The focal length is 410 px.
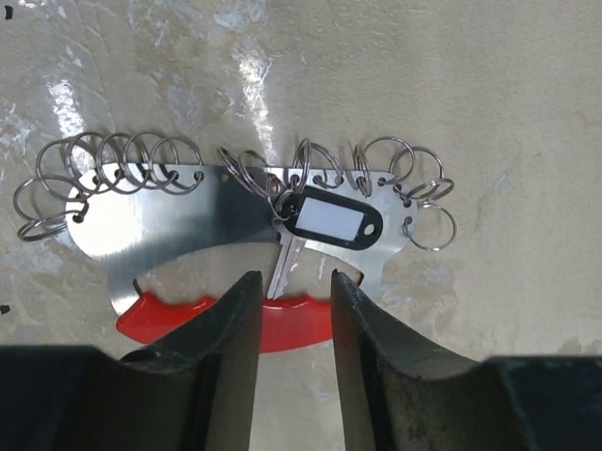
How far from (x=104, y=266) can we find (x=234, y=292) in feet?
0.271

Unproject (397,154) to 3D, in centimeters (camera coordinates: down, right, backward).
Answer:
(-3.2, 4.4, -18.7)

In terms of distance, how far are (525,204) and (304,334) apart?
5.23 inches

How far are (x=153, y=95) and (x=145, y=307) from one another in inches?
3.50

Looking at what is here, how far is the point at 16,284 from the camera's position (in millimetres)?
164

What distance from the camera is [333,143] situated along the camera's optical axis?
179 millimetres

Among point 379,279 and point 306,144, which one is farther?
point 379,279

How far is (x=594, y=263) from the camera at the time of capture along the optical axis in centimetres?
23.6

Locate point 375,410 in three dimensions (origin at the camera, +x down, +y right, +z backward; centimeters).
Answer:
(2.9, 1.2, -6.4)

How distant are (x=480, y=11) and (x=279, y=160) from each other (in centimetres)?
10.8

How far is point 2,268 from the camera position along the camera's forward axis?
161 millimetres

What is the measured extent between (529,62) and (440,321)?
0.136m

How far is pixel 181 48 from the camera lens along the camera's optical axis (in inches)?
6.05

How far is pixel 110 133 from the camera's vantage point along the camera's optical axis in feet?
0.514

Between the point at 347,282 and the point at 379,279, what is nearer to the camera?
the point at 347,282

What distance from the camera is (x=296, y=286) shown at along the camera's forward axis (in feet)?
0.638

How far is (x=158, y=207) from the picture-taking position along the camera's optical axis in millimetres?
168

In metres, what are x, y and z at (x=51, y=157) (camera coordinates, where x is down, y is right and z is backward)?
(-0.026, -0.095, -0.154)

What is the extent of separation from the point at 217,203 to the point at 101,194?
1.81 inches

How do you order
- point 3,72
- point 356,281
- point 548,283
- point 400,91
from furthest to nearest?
point 548,283
point 356,281
point 400,91
point 3,72

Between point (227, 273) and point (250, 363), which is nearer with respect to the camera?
point (250, 363)

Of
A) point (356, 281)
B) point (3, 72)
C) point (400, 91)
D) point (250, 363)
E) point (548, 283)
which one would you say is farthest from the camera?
point (548, 283)

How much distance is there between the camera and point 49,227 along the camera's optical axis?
0.528ft
